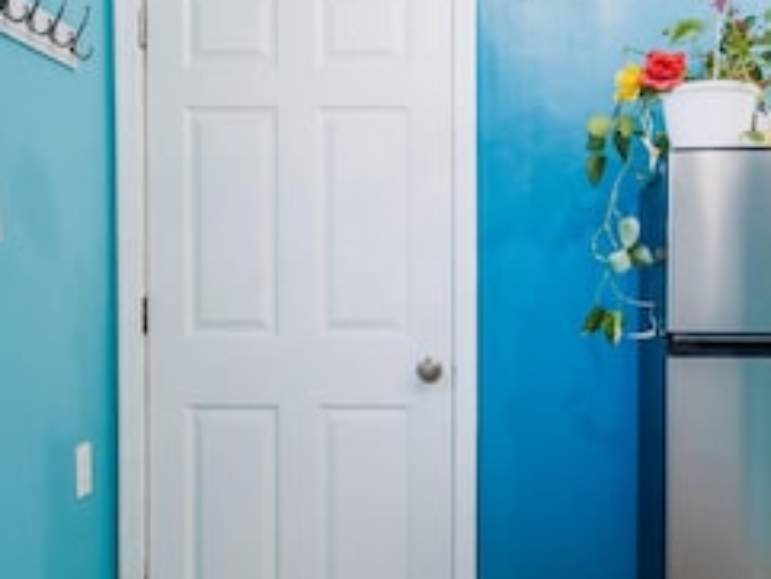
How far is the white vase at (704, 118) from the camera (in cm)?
213.7
